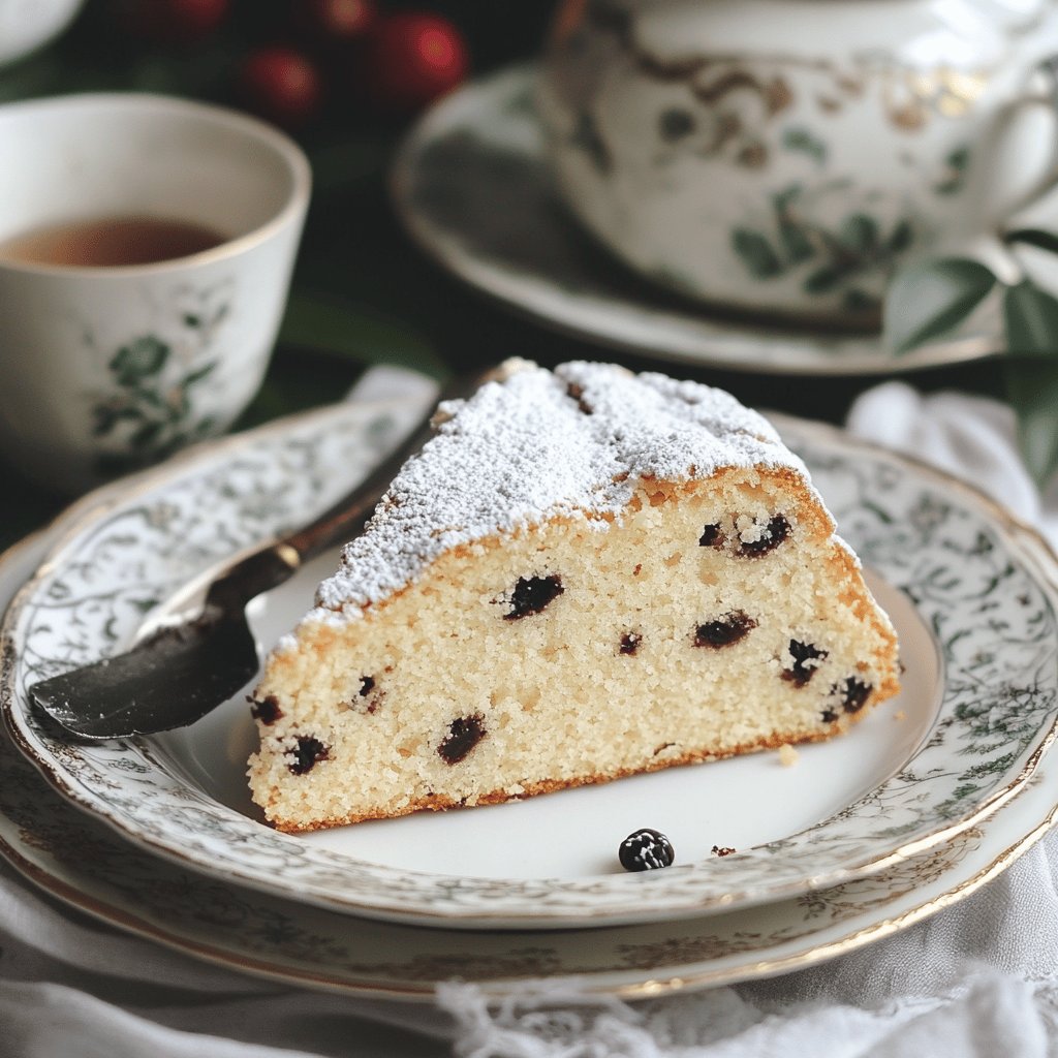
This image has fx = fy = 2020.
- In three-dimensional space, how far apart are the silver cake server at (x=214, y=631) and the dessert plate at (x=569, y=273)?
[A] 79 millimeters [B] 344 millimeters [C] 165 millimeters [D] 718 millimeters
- [C]
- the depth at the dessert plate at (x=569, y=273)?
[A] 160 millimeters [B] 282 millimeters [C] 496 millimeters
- [C]
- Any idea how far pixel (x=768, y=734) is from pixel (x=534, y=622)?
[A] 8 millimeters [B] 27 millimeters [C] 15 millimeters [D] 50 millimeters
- [D]
